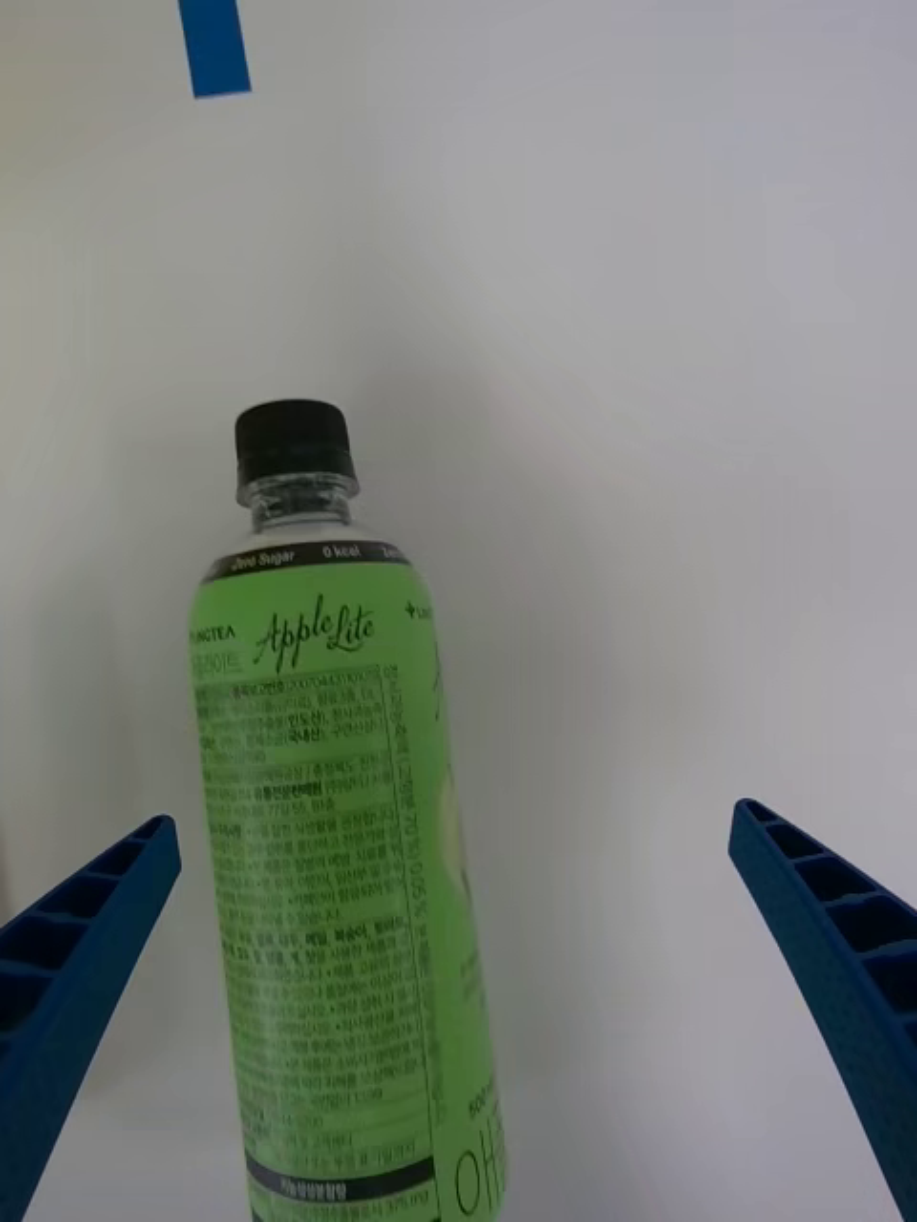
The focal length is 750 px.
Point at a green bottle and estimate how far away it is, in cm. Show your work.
Position in the image: (335, 841)
Opposite edges: (208, 831), (456, 803)
Apparent span = sqrt((456 - 208)**2 + (831 - 803)**2) = 250 px
Real span ~ 6.0 cm
Depth = focal length * real span / apparent span = 750 * 6.0 / 250 = 18.0 cm
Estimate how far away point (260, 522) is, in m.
0.19
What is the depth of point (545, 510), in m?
0.24
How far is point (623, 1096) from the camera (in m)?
0.22
